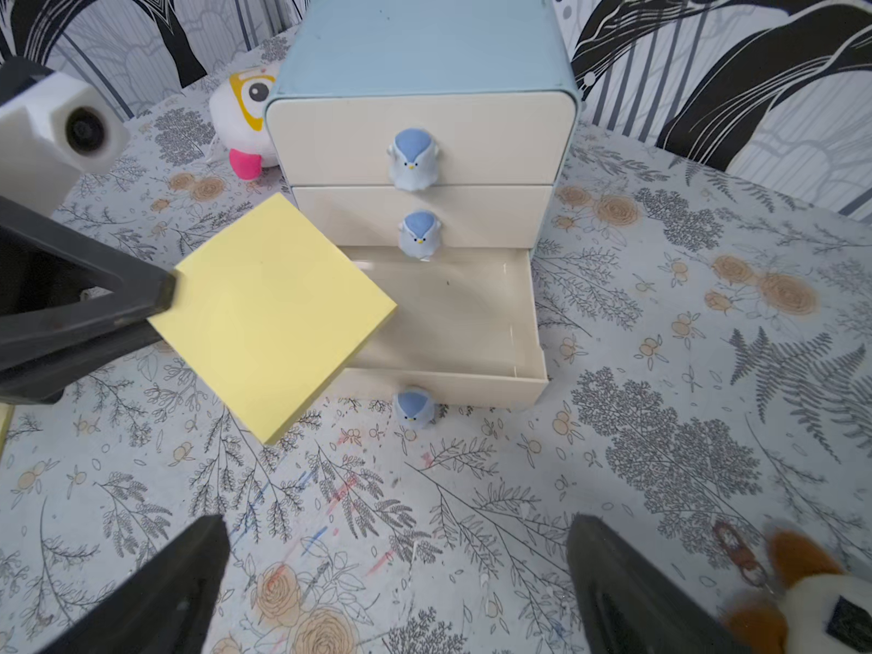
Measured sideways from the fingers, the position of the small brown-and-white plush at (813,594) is 21 cm to the right.
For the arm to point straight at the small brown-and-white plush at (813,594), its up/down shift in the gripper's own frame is 11 cm down.
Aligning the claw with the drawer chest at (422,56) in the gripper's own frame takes 1 cm to the right and 12 cm up.
